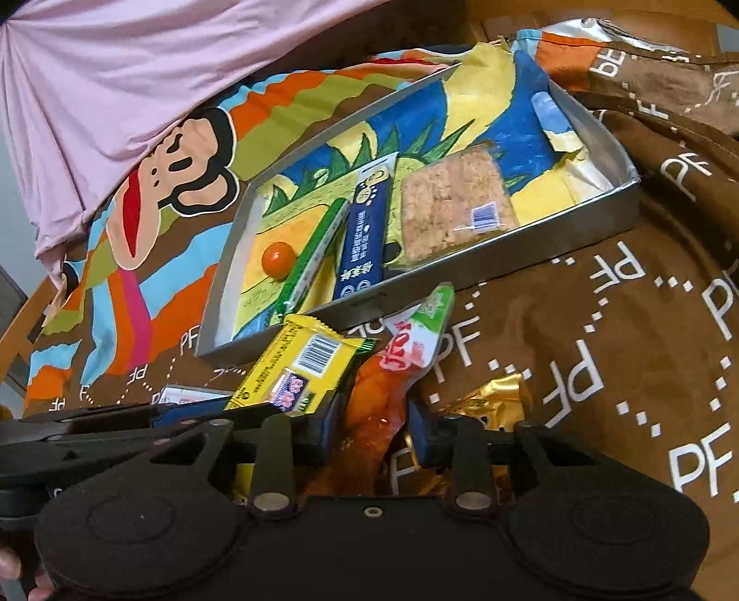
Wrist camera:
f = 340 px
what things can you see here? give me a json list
["shallow box", "small round orange-red item", "green stick-shaped packet", "blue stick-shaped packet", "brown block in clear wrap", "yellow packet", "orange-red packet", "gold wrapper", "brown patterned fabric", "pink cloth", "black gripper"]
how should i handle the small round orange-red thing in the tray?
gently, so it doesn't get squashed
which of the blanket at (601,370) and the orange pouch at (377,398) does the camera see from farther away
The orange pouch.
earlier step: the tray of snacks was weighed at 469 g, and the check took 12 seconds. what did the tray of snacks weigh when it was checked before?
it weighed 469 g.
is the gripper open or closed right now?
partly open, with a packet between its jaws
